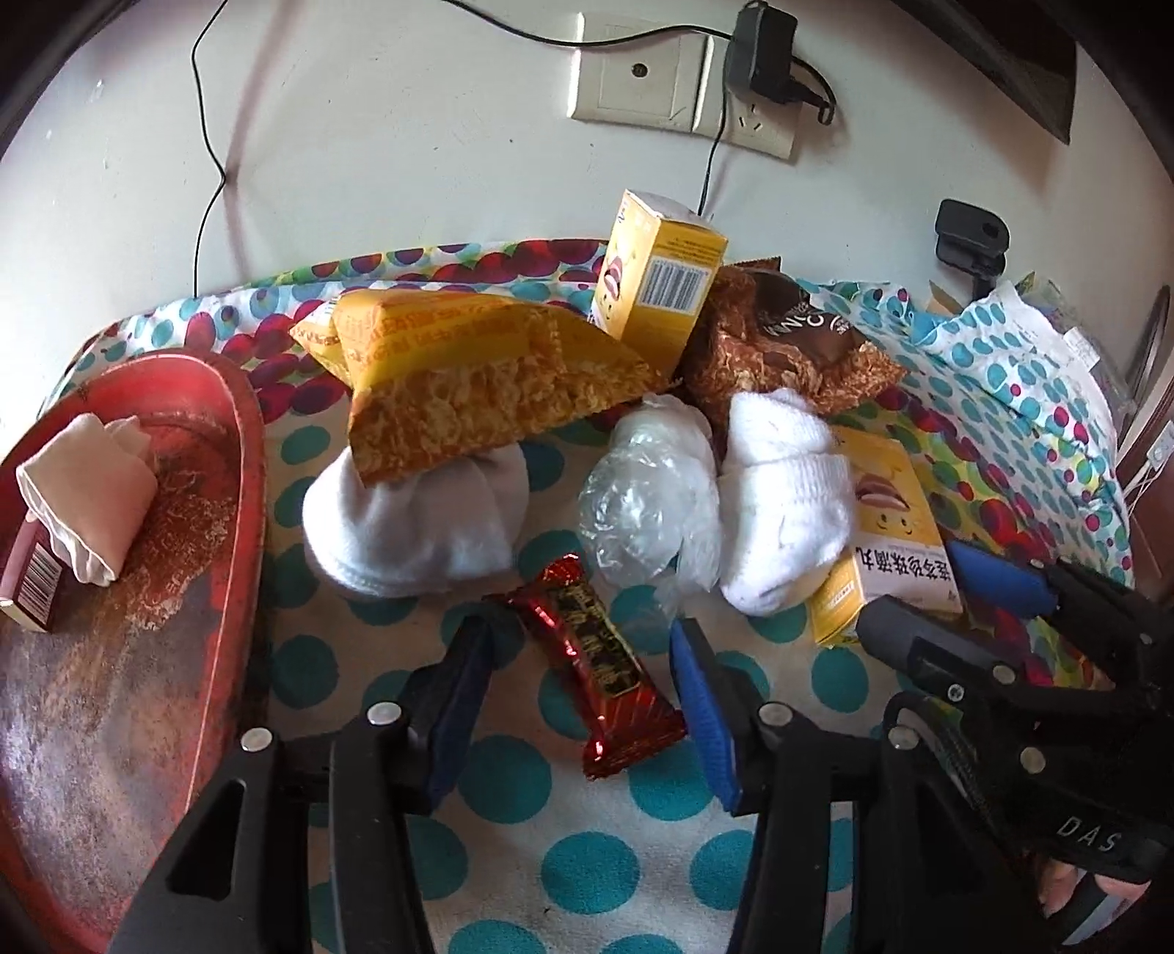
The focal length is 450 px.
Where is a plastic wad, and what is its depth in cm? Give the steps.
Pixel: (646, 500)
Endpoints: (580, 512), (718, 501)
Apparent span = sqrt((718 - 580)**2 + (512 - 501)**2) = 138 px
Physical span ~ 3.8 cm
Depth = focal length * physical span / apparent span = 450 * 3.8 / 138 = 12.4 cm
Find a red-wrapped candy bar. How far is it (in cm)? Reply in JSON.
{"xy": [595, 661], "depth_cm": 10.9}
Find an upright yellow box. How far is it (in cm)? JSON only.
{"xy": [661, 279], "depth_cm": 15.3}
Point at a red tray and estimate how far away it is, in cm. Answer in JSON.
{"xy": [243, 441], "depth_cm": 11.6}
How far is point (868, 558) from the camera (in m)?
0.121
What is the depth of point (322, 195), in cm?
21.5
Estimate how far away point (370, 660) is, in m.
0.119
